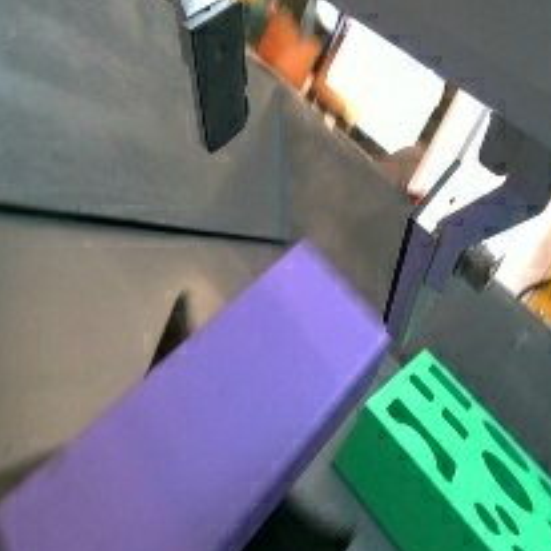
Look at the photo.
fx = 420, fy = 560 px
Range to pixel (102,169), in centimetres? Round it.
38cm
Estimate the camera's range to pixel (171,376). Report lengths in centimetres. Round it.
17cm
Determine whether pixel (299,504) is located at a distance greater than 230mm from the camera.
no
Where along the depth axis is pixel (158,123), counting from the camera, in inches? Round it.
18in
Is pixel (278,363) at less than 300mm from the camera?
yes
